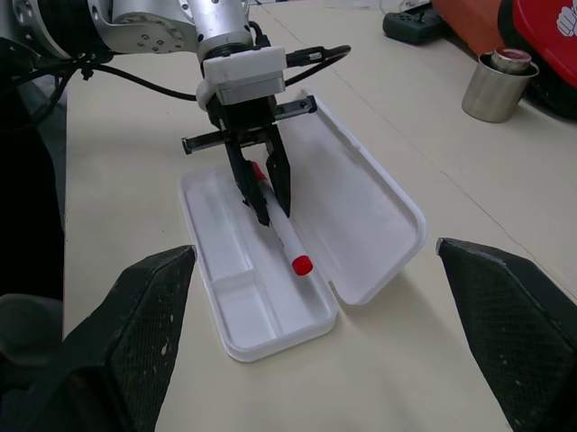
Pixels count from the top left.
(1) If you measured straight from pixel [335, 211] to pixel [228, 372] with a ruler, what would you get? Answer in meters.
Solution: In the real scene, pixel [335, 211] and pixel [228, 372] are separated by 0.139 m, point to point.
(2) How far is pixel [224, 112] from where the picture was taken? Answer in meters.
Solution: From the lens, pixel [224, 112] is about 0.252 m away.
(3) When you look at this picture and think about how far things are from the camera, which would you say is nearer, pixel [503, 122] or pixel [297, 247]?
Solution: Of pixel [503, 122] and pixel [297, 247], the camera is closer to pixel [297, 247].
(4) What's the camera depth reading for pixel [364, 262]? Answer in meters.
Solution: The distance from the camera to pixel [364, 262] is 0.252 m.
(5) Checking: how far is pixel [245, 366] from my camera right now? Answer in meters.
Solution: Along the camera's viewing axis, pixel [245, 366] is 0.237 m out.
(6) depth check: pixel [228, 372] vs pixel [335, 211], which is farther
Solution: Between pixel [228, 372] and pixel [335, 211], the one lying at greater depth is pixel [335, 211].
